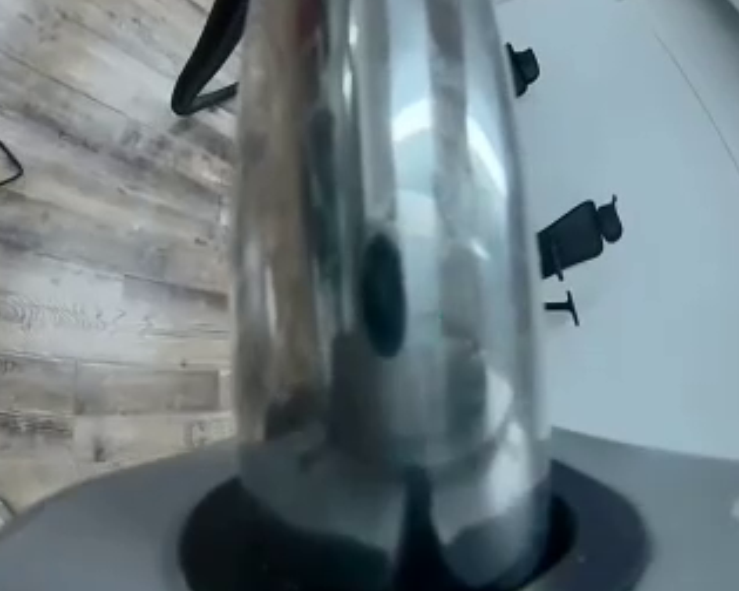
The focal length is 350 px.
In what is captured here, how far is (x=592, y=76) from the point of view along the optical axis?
2223mm

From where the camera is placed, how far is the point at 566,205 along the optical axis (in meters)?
2.303

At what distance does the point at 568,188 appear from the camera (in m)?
2.299

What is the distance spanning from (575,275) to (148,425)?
96.74 inches

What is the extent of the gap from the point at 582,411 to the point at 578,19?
329.0cm

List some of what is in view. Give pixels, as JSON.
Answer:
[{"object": "tube", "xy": [369, 160]}]

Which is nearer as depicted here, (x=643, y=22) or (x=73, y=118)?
(x=73, y=118)

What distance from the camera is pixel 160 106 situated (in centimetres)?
81.2

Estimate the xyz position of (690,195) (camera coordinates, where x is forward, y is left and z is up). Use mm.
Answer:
(1792, -2163, 595)

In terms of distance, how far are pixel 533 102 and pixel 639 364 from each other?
220.2 centimetres

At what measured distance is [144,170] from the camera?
76.5 centimetres

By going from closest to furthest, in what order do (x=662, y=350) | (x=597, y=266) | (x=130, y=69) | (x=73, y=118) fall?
(x=73, y=118), (x=130, y=69), (x=662, y=350), (x=597, y=266)

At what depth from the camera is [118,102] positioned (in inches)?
28.02

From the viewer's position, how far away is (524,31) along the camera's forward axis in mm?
2594

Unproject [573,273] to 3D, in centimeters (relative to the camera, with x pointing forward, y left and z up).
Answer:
(223.5, -140.8, 12.2)

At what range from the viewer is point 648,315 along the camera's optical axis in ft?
6.306

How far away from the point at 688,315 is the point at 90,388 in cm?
278.8

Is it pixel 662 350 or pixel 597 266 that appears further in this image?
pixel 597 266
